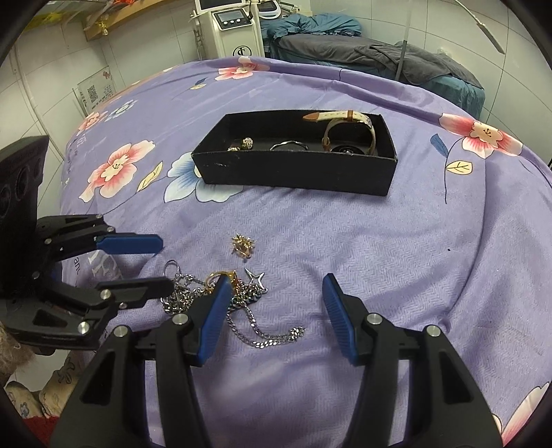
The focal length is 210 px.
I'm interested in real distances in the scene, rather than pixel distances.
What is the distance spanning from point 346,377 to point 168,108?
1.866 ft

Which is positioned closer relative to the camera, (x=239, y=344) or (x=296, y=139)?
(x=239, y=344)

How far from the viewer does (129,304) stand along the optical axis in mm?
100

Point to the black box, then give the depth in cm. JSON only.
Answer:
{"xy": [296, 169], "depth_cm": 18.4}

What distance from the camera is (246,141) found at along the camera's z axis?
9.84 inches

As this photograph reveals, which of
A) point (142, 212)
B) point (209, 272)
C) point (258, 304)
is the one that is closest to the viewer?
point (258, 304)

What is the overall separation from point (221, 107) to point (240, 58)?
29.5cm

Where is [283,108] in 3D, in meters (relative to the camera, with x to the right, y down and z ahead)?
(0.013, -0.193, 0.320)

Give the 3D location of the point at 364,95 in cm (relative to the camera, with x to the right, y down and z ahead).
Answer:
(16.0, -22.9, 30.5)

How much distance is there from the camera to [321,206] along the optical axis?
18.4cm

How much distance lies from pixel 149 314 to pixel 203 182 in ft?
0.502

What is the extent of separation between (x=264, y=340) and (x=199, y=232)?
112 millimetres

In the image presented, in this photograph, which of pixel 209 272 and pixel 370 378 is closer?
pixel 370 378

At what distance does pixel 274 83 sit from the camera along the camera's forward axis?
15.67 inches

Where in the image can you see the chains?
(265, 344)

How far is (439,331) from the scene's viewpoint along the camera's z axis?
0.189 feet

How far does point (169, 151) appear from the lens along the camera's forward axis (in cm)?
28.9

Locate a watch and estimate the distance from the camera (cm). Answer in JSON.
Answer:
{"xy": [348, 132], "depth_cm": 22.7}

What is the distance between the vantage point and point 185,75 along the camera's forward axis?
1.865ft

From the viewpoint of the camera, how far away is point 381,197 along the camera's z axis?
0.179 metres
